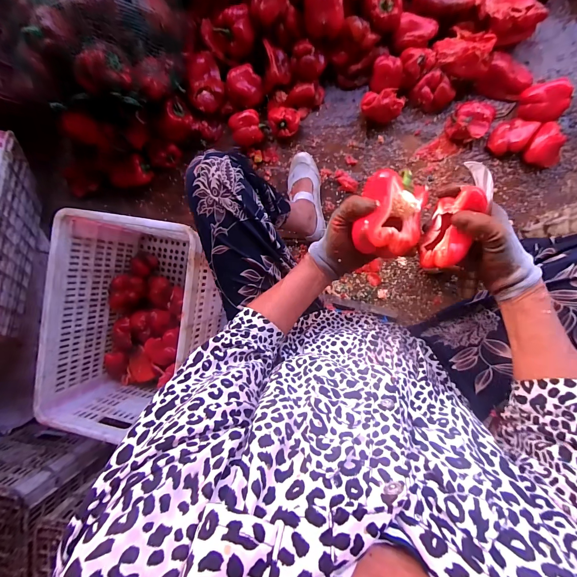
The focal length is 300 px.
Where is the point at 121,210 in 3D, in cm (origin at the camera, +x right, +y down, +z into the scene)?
(-50.6, -23.8, 92.2)

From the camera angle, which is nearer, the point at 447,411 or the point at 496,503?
the point at 496,503

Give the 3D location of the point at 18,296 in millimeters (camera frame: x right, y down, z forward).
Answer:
(-720, 21, 810)

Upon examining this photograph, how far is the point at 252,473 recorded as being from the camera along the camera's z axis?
7.58 inches

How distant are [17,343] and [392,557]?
114.6 centimetres

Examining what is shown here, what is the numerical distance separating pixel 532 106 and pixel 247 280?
85.6 centimetres

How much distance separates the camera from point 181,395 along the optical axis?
0.958 feet

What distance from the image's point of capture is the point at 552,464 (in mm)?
290

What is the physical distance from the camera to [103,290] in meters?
0.829

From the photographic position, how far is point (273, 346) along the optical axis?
418 millimetres

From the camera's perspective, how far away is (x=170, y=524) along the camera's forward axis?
0.545ft

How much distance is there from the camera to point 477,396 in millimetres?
456

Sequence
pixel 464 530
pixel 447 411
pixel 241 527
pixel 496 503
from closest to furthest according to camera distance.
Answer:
1. pixel 241 527
2. pixel 464 530
3. pixel 496 503
4. pixel 447 411

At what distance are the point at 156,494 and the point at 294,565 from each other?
86mm

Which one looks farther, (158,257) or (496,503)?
(158,257)

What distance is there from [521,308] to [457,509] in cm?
27.4

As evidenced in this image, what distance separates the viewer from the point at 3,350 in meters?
0.896

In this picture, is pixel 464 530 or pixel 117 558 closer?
pixel 117 558

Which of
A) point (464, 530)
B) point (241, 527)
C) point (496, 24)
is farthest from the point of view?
point (496, 24)

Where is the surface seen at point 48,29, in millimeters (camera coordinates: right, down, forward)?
(-477, -515, 604)

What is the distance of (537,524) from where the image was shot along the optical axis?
7.94 inches

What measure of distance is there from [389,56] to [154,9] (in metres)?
0.568

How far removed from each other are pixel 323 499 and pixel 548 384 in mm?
315
